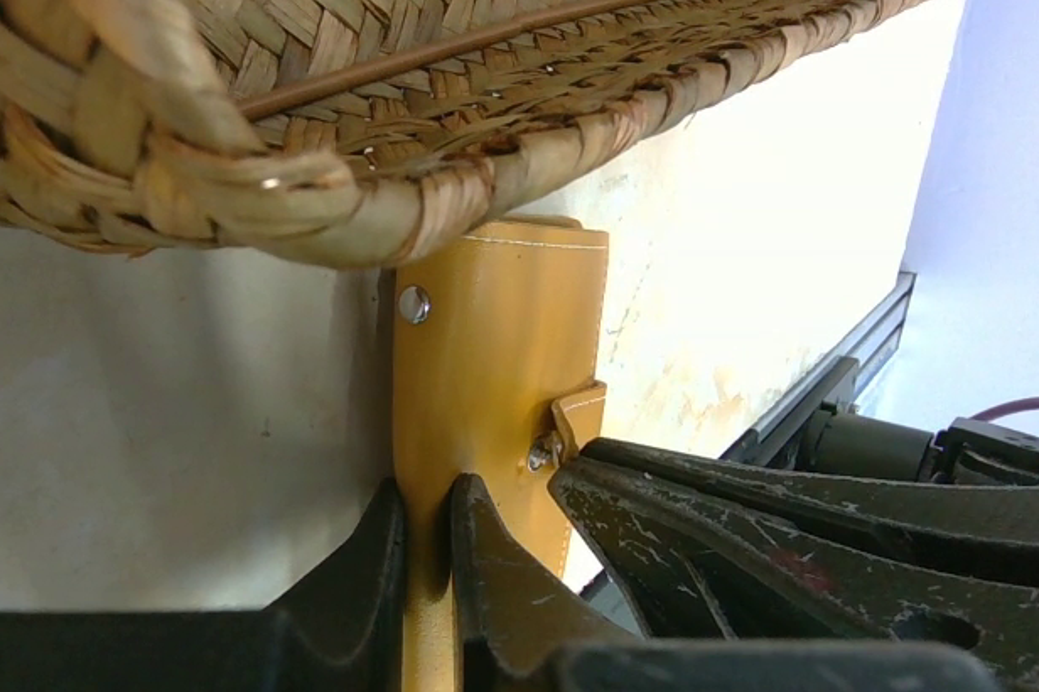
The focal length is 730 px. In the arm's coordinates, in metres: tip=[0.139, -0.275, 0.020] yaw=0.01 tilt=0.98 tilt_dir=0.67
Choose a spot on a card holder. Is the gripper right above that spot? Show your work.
Card holder: at (491, 383)
Where the gripper would land: (433, 493)
Error right in the image ~ 0.010 m
Error up in the image ~ 0.022 m
Image right, in the arm's axes = (cos(yaw), sin(yaw)) = (cos(0.01), sin(0.01)) = (1.000, 0.010)
Image up, in the arm's axes = (-sin(yaw), cos(yaw)) = (-0.010, 1.000)
Move = error right * image right + error up * image up = 0.010 * (1.000, 0.010) + 0.022 * (-0.010, 1.000) = (0.010, 0.022) m
Goal = tip + move = (0.139, -0.275) + (0.010, 0.022) = (0.149, -0.253) m
Length of the move = sqrt(0.010**2 + 0.022**2) = 0.024 m
Lined up (within 0.02 m)? 0.024 >= 0.02, so no
